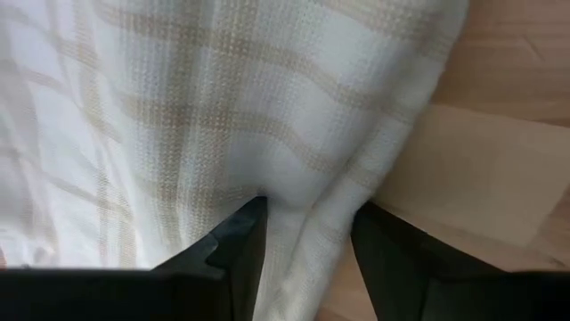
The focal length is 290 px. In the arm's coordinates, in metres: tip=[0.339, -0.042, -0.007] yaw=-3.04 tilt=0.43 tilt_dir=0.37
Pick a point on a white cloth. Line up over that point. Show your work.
White cloth: pixel (187, 106)
Spot straight below the gripper: (312, 210)
Offset right in the image: about -0.038 m
Offset up in the image: about 0.040 m
Image right, in the arm's axes = (cos(yaw), sin(yaw)) = (cos(-3.04), sin(-3.04)) = (-0.995, -0.101)
Image up, in the arm's axes = (-sin(yaw), cos(yaw)) = (0.101, -0.995)
Move = offset right * image right + offset up * image up = -0.038 * (-0.995, -0.101) + 0.040 * (0.101, -0.995) = (0.042, -0.036) m
Goal = tip + move = (0.339, -0.042) + (0.042, -0.036) = (0.381, -0.078) m
Length of the move = sqrt(0.042^2 + (-0.036)^2) = 0.055 m
Lined up already (within 0.02 m)? 0.055 >= 0.02, so no
